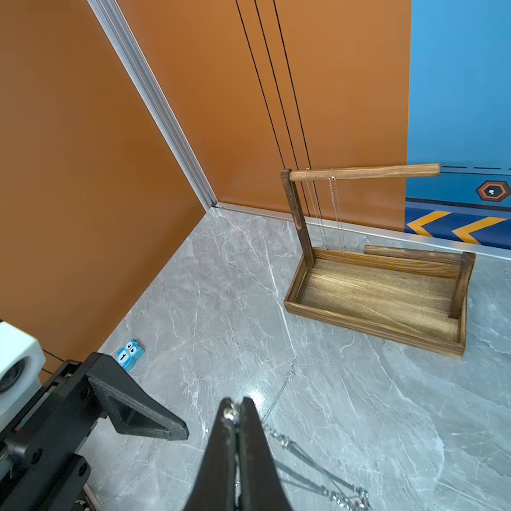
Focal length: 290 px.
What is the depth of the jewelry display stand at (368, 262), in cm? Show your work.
Real size ≈ 32.1 cm
Opposite edges: (299, 264), (474, 260)
Size in the image = √((474 − 299)² + (264 − 260)²) = 175 px
Depth = focal length × real size / size in the image = 290 × 32.1 / 175 = 53.2 cm
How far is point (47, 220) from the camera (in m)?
0.667
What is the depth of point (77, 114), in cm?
67.3
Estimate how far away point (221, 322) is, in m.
0.679
